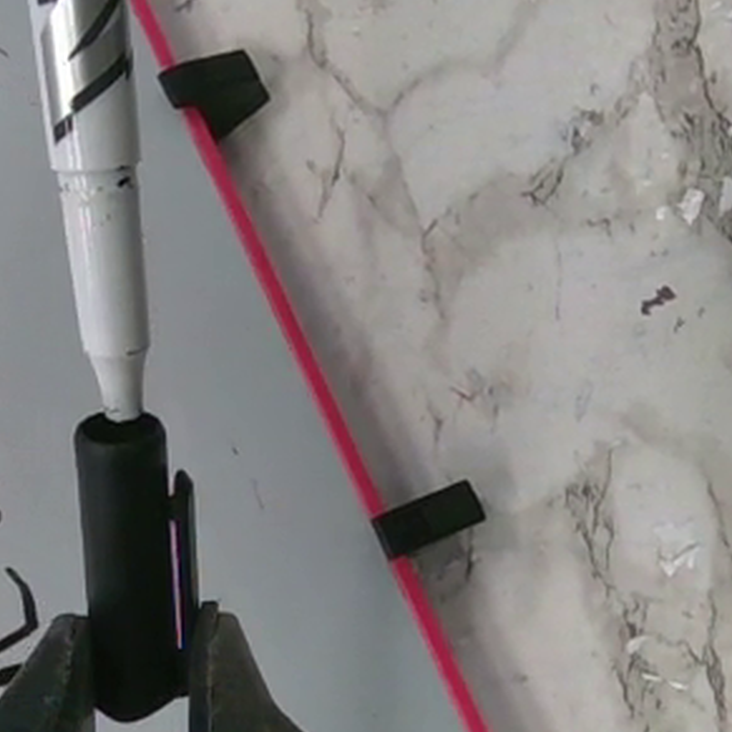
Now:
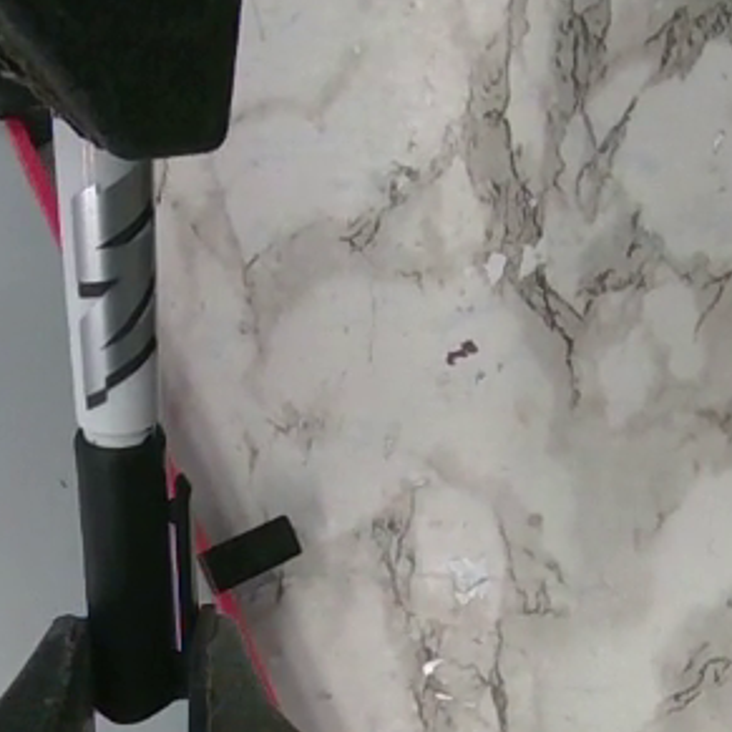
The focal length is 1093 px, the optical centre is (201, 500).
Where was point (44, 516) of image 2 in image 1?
[214, 482]
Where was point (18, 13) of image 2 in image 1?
moved
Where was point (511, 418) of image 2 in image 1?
[717, 367]
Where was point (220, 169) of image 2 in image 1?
[396, 138]
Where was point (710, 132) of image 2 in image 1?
out of view
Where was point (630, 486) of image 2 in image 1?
out of view
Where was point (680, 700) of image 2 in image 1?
out of view
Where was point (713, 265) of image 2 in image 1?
out of view
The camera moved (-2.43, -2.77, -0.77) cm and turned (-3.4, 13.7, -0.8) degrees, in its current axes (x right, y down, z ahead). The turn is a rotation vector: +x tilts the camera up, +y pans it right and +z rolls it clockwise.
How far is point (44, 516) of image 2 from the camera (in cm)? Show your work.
In image 1: (214, 482)
Lens distortion: small
Without the rotation = (214, 482) rotated by (3.4, -13.7, 0.8) degrees = (-51, 414)
Disparity in y = 414 - 516 = -102 px
Pixels from centre = 414 - 500 = -86 px
Depth = (focal length × move down - pixels from centre × move ahead) / disparity = (1093 × (-2.77) - (-86) × (-0.77)) / (-102) = (-3027.61 - 66.22) / (-102) = -3093.83 / (-102) = 30.3 cm
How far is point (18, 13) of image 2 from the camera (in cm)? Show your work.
In image 1: it moved, so can't triangulate
Estimated depth ≈ 8.9 cm
